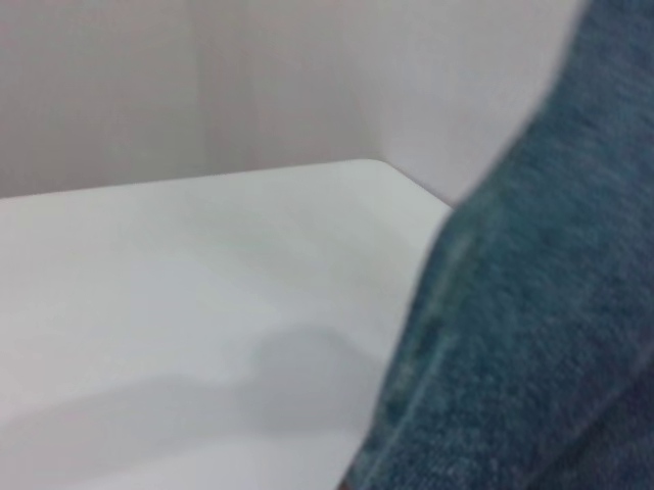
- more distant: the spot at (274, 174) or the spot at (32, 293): The spot at (274, 174).
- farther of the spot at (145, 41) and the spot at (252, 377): The spot at (145, 41).
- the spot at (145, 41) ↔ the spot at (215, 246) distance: 548 mm.
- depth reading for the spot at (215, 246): 521 mm.
